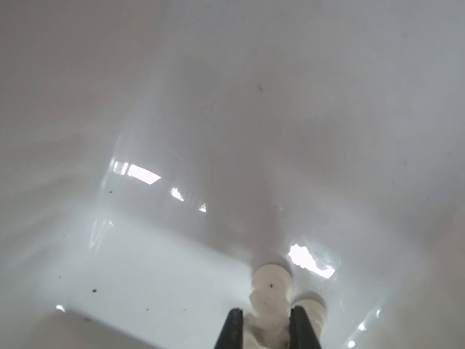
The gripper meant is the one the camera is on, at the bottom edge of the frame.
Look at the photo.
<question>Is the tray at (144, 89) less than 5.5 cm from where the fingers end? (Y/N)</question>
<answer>N</answer>
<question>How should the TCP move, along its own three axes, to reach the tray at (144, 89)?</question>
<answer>left: 4.2 cm, up: 7.1 cm, forward: 3.5 cm</answer>
